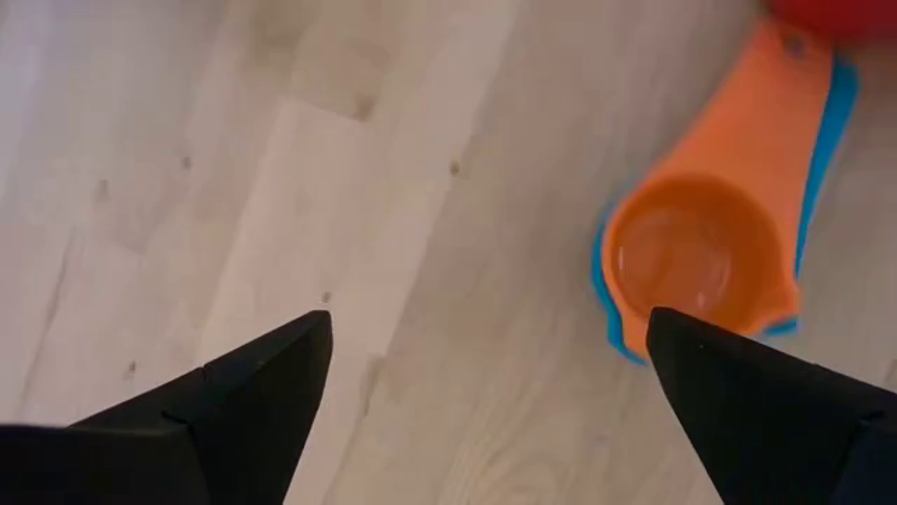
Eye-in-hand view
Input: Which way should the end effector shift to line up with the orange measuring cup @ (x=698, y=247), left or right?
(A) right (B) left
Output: A
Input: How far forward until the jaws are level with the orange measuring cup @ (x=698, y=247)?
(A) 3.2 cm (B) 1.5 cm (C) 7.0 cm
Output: C
